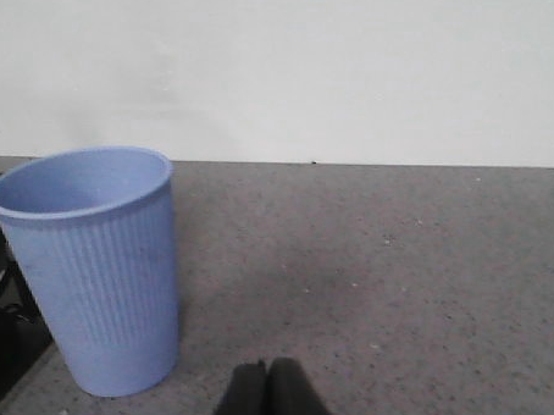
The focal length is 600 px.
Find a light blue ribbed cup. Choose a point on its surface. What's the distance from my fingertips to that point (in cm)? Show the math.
Where the fingertips would meet: pixel (275, 406), depth ≈ 11.7 cm
Light blue ribbed cup: pixel (84, 216), depth ≈ 23.9 cm
Forward = object depth - fingertip depth = 23.9 - 11.7 = 12.2 cm
Right of the fingertips ≈ -7.5 cm
Down from the fingertips ≈ -4.3 cm
Total distance = √(forward² + right² + down²) = √(12.2² + (-7.5)² + (-4.3)²) = 15.0 cm
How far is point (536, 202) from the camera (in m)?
0.458
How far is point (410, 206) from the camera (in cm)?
46.9
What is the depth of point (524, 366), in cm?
30.0
